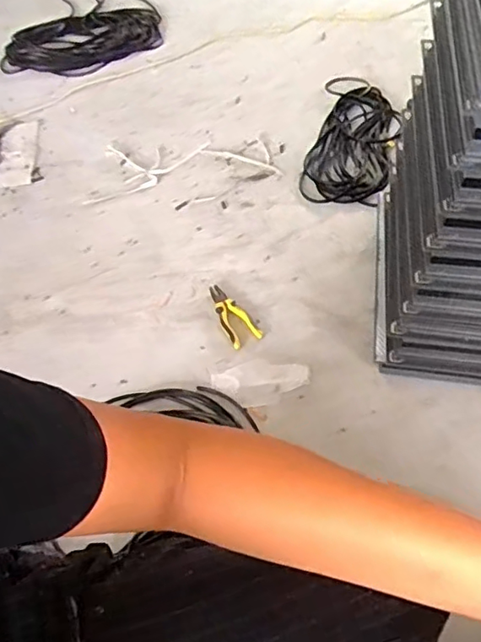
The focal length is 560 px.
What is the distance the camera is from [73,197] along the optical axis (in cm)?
151.3

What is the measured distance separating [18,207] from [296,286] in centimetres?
77.2

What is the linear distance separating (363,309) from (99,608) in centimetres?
99.7

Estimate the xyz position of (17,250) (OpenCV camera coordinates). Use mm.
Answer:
(-561, -178, 1402)

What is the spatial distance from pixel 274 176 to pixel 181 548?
125.3cm

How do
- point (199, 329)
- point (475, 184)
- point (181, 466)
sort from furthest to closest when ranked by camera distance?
point (199, 329)
point (475, 184)
point (181, 466)

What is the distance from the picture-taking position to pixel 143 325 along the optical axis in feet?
4.247

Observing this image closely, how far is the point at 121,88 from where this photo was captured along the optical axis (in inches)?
69.94

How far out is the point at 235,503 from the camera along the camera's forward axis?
346mm

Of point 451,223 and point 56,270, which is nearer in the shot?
point 451,223

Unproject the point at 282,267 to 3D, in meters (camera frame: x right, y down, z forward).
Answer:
(0.104, -0.135, 1.402)

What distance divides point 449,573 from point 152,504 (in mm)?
173

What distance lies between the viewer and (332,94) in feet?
5.975

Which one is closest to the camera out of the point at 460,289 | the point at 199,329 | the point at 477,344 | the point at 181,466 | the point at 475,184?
the point at 181,466

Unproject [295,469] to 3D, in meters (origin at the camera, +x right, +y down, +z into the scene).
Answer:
(0.034, 0.090, 0.343)

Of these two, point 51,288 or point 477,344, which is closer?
point 477,344

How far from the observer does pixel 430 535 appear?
30.4cm

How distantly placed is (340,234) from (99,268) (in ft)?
2.040

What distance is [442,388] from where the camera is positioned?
1168 millimetres

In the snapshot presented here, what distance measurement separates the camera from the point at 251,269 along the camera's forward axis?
1386 millimetres

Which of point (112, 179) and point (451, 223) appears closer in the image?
point (451, 223)

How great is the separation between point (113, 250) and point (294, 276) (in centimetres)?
46.1

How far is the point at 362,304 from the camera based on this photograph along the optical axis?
1.349 m
